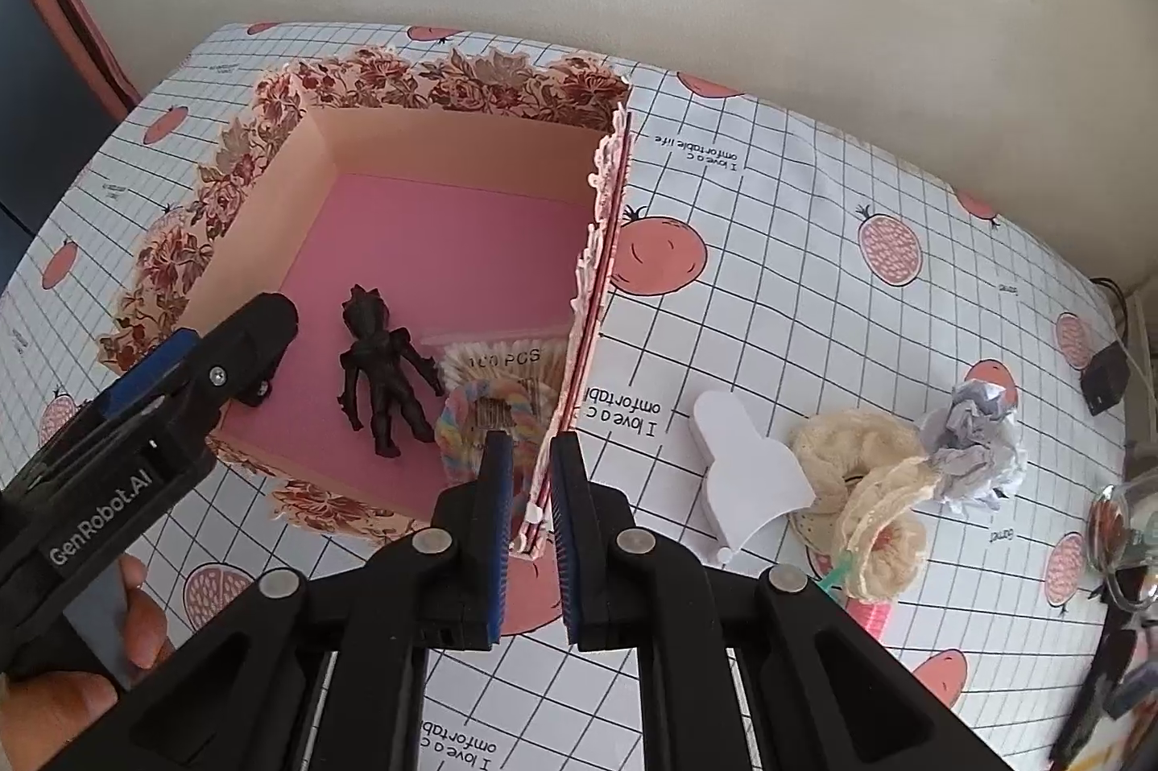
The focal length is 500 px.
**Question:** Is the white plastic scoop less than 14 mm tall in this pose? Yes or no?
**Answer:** no

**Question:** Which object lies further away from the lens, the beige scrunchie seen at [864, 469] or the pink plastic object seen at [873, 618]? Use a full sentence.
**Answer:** In terms of distance to the camera, between the beige scrunchie seen at [864, 469] and the pink plastic object seen at [873, 618] the larger belongs to the beige scrunchie.

